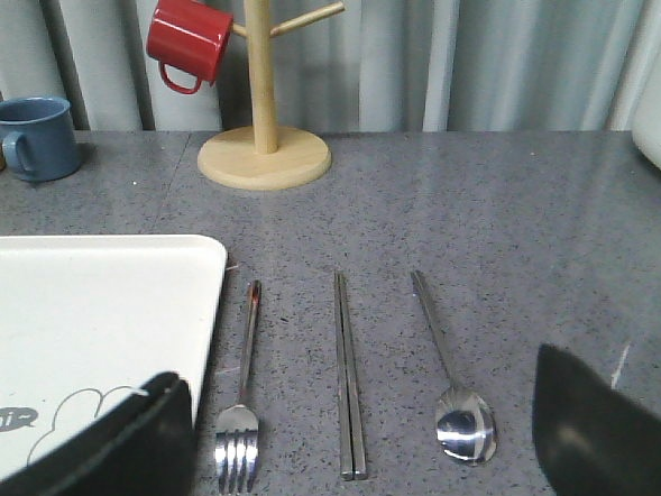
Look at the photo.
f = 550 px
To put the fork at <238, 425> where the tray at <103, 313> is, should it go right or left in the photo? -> left
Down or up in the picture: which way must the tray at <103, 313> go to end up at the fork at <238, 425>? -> down
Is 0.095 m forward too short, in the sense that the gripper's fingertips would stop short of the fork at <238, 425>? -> yes
